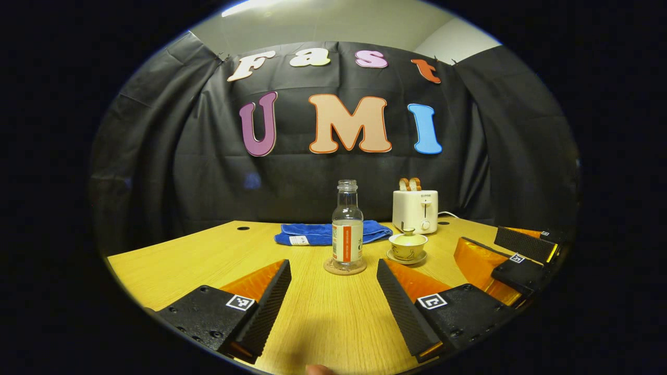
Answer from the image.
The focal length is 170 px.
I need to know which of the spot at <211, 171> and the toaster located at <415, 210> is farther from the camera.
Probably the spot at <211, 171>.

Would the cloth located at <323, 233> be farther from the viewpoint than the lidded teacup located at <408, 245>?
yes

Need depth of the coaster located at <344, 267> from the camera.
29.1 centimetres or so.

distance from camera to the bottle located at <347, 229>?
Depth: 28.5 centimetres.

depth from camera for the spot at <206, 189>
That's 67.1 centimetres.

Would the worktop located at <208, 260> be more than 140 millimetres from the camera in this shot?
yes

